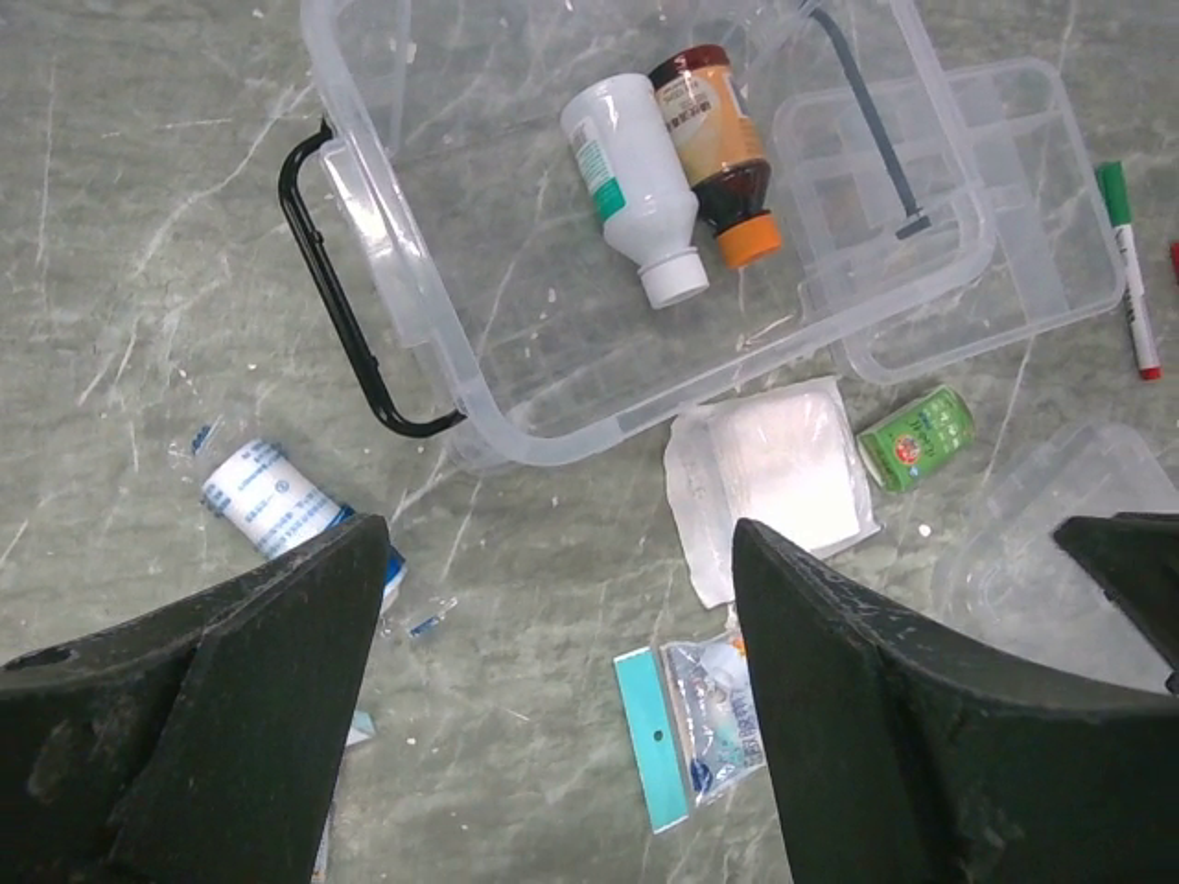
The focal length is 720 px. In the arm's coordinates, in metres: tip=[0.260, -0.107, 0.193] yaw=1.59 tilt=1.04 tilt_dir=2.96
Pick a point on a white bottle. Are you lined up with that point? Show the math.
White bottle: at (627, 181)
Where the gripper would land if lowered straight down: (468, 543)
Offset right in the image ≈ 0.060 m
Offset up in the image ≈ 0.159 m
Image right, in the arm's axes = (cos(yaw), sin(yaw)) = (cos(1.59), sin(1.59)) = (-0.019, 1.000)
Image up, in the arm's axes = (-sin(yaw), cos(yaw)) = (-1.000, -0.019)
Move = offset right × image right + offset up × image up = 0.060 × (-0.019, 1.000) + 0.159 × (-1.000, -0.019) = (-0.160, 0.057) m
New position = tip + move = (0.260, -0.107) + (-0.160, 0.057) = (0.100, -0.050) m
Length of the move = √((-0.160)² + 0.057²) = 0.170 m
Lined up (within 0.02 m)? 0.170 ≥ 0.02, so no
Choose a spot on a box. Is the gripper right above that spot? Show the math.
Box: at (555, 352)
Where the gripper would land if lowered straight down: (468, 543)
Offset right in the image ≈ 0.039 m
Offset up in the image ≈ 0.090 m
Image right, in the arm's axes = (cos(yaw), sin(yaw)) = (cos(1.59), sin(1.59)) = (-0.019, 1.000)
Image up, in the arm's axes = (-sin(yaw), cos(yaw)) = (-1.000, -0.019)
Move = offset right × image right + offset up × image up = 0.039 × (-0.019, 1.000) + 0.090 × (-1.000, -0.019) = (-0.091, 0.037) m
New position = tip + move = (0.260, -0.107) + (-0.091, 0.037) = (0.169, -0.070) m
Length of the move = √((-0.091)² + 0.037²) = 0.098 m
Lined up (within 0.02 m)? 0.098 ≥ 0.02, so no
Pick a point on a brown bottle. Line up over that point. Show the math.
Brown bottle: at (713, 151)
Where the gripper would land if lowered straight down: (468, 543)
Offset right in the image ≈ 0.101 m
Offset up in the image ≈ 0.178 m
Image right, in the arm's axes = (cos(yaw), sin(yaw)) = (cos(1.59), sin(1.59)) = (-0.019, 1.000)
Image up, in the arm's axes = (-sin(yaw), cos(yaw)) = (-1.000, -0.019)
Move = offset right × image right + offset up × image up = 0.101 × (-0.019, 1.000) + 0.178 × (-1.000, -0.019) = (-0.180, 0.098) m
New position = tip + move = (0.260, -0.107) + (-0.180, 0.098) = (0.080, -0.009) m
Length of the move = √((-0.180)² + 0.098²) = 0.205 m
Lined up already (within 0.02 m)? 0.205 ≥ 0.02, so no
